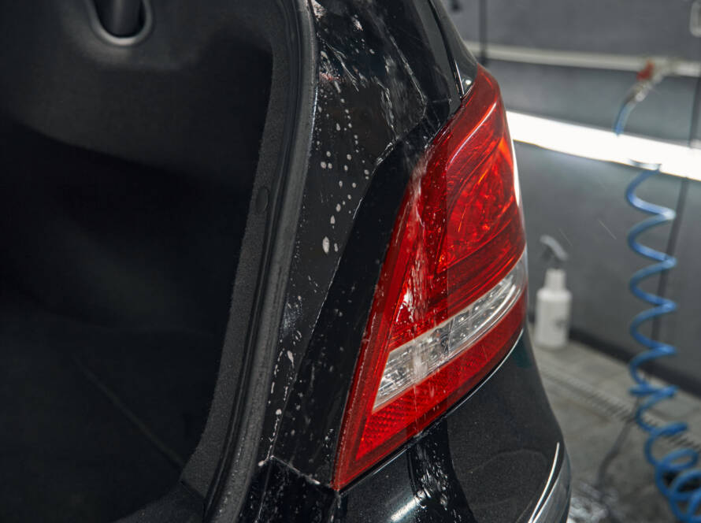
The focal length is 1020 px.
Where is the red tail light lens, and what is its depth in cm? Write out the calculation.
Position in the image: (439, 287)
Endpoints: (342, 485), (496, 85)
Size in pixels = sqrt((496 - 342)^2 + (485 - 85)^2) = 429 px
Real size: about 46.9 cm
Distance from the camera = focal length * real size / size in pixels = 1020 * 46.9 / 429 = 111.5 cm
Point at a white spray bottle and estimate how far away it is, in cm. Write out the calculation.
Position in the image: (553, 300)
Endpoints: (551, 348), (554, 239)
Size in pixels = sqrt((554 - 551)^2 + (348 - 239)^2) = 109 px
Real size: about 27.8 cm
Distance from the camera = focal length * real size / size in pixels = 1020 * 27.8 / 109 = 260.1 cm
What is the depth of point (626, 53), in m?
2.316
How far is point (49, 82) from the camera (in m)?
1.457
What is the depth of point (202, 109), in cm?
136.7
